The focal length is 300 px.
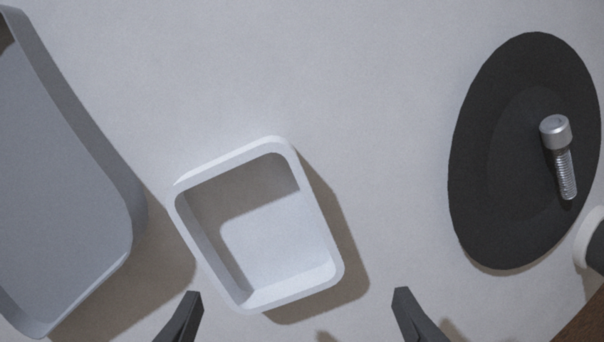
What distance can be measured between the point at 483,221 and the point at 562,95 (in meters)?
0.153

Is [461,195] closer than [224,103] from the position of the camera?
No

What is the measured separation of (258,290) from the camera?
23.6 cm

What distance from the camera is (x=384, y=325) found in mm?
266

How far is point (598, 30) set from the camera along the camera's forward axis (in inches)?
7.97

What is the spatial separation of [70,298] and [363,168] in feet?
1.023

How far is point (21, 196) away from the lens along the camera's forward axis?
0.195 meters

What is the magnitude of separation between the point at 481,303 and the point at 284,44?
1.073ft

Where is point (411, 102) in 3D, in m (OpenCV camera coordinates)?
(0.081, -0.051, 0.209)

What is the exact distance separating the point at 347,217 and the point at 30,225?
295 mm

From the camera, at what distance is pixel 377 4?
18.8cm

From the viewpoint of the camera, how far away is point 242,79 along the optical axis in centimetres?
19.5

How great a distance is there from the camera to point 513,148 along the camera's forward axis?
8.80 inches

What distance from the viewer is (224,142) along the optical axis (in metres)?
0.205

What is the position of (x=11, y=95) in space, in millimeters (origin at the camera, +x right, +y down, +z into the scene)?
(-254, -66, 171)

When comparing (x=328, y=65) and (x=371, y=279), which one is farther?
(x=371, y=279)
